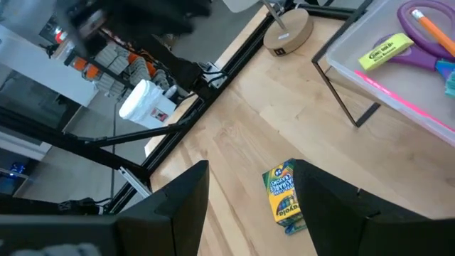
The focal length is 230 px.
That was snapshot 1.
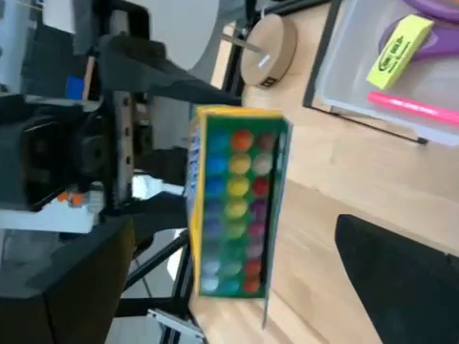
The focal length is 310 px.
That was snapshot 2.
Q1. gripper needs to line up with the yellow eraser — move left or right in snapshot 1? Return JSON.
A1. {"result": "right"}

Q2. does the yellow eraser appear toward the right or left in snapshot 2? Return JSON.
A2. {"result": "right"}

